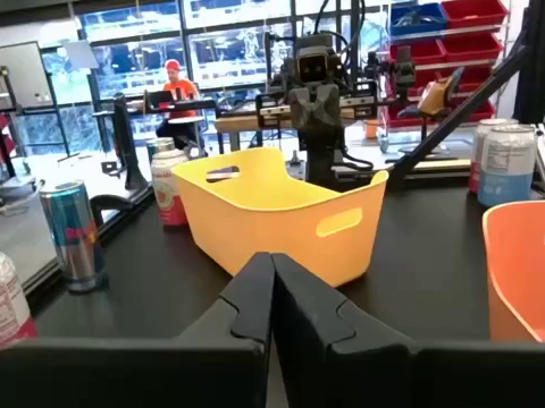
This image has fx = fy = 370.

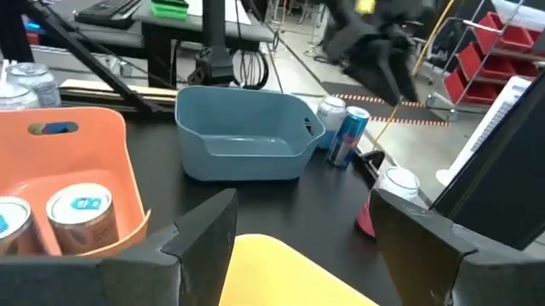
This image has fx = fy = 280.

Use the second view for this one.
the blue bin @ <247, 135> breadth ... 28 centimetres
